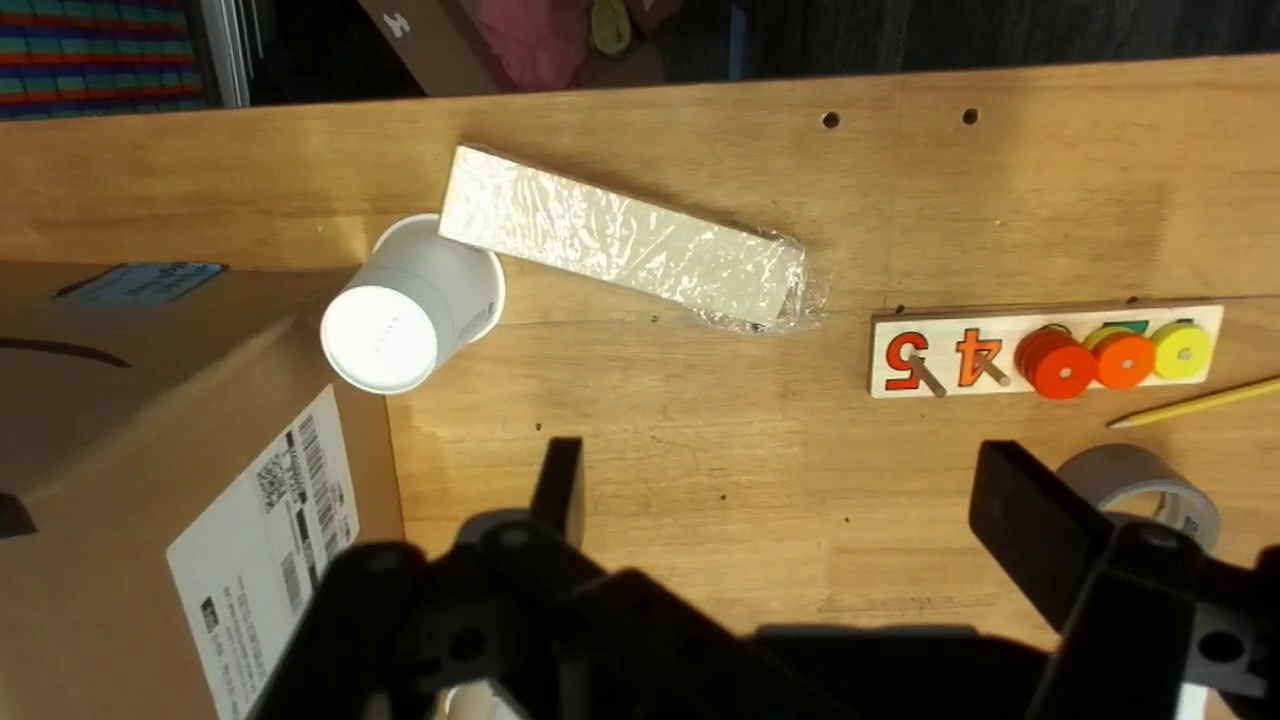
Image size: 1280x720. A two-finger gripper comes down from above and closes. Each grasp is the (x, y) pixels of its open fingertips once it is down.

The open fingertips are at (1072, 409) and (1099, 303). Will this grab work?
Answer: Yes

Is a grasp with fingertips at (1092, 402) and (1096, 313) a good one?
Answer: Yes

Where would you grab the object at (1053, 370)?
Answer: [[1074, 411], [1094, 304]]

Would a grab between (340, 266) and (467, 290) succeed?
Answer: No

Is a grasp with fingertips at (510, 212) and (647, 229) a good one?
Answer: No

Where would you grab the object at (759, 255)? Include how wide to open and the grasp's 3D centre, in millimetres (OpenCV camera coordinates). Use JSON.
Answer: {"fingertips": [[570, 149], [586, 287]], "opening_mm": 85, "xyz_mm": [-40, -89, 454]}

